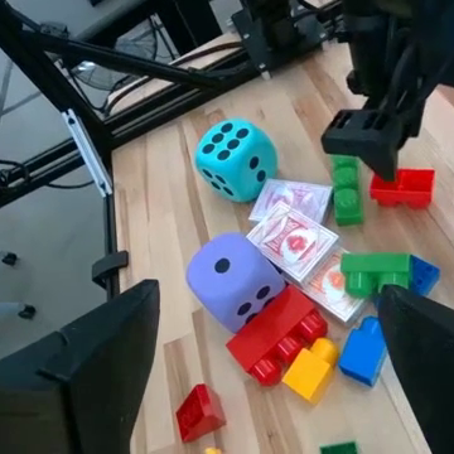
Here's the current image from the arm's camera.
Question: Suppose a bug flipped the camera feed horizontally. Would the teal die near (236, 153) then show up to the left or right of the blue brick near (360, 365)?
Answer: Right.

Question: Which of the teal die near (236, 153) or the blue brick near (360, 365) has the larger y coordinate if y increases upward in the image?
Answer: The teal die.

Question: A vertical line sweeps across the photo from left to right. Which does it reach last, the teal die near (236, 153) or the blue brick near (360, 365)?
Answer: The blue brick.

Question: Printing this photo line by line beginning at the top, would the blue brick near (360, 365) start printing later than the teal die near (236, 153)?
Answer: Yes.

